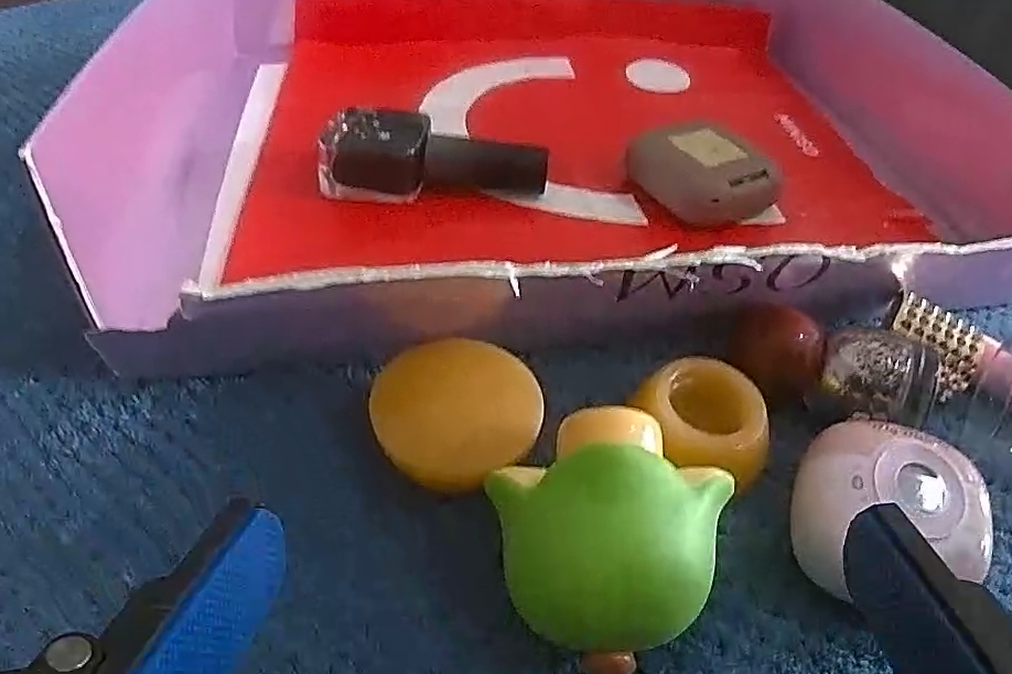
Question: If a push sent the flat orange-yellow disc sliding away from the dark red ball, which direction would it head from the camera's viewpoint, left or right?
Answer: Left.

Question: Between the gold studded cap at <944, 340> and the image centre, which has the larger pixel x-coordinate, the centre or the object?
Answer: The object.

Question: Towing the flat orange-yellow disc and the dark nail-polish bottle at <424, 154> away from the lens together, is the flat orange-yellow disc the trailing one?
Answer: Yes.

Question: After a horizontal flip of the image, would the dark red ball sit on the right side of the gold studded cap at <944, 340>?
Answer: Yes.

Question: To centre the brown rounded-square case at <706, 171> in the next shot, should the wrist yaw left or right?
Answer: Right.

